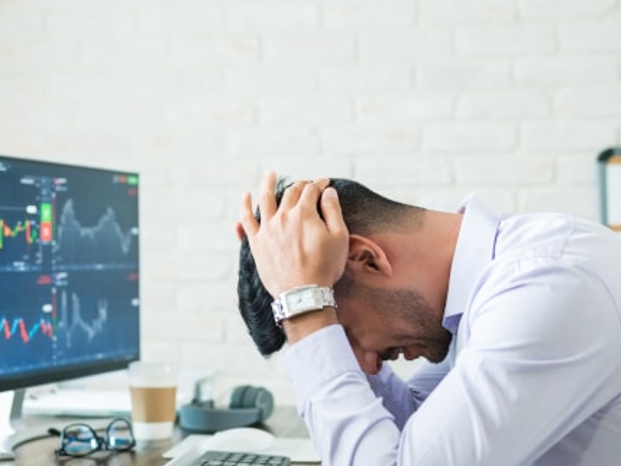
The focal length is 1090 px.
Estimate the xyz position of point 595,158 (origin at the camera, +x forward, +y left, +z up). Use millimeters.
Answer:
(2752, -697, 181)

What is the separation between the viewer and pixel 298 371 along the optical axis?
1285 millimetres

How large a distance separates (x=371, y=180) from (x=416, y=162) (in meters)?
0.12

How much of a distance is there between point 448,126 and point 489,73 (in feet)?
0.54

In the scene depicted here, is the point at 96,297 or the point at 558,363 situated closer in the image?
the point at 558,363

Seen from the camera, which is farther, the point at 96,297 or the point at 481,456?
the point at 96,297

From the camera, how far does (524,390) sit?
1139mm

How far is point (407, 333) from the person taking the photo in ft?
4.71

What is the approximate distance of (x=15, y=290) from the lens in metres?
1.75

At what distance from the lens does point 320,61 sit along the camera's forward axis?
283 centimetres

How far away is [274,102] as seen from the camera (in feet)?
9.35

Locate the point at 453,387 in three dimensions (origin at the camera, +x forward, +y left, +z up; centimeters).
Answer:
(116, -15, -16)

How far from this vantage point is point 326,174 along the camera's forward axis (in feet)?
9.23

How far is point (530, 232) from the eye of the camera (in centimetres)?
132

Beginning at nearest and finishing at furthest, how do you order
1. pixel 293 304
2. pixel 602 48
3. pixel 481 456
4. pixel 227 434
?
pixel 481 456
pixel 293 304
pixel 227 434
pixel 602 48

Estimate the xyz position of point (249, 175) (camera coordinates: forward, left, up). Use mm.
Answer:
(2850, 159, 148)

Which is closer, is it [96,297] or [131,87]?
[96,297]

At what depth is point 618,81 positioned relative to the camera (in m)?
2.74

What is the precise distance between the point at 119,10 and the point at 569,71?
3.84 ft

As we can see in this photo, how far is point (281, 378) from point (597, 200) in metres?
0.90

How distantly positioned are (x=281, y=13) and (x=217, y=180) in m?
0.46

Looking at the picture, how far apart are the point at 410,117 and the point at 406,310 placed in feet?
4.72

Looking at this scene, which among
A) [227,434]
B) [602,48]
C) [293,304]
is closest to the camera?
[293,304]
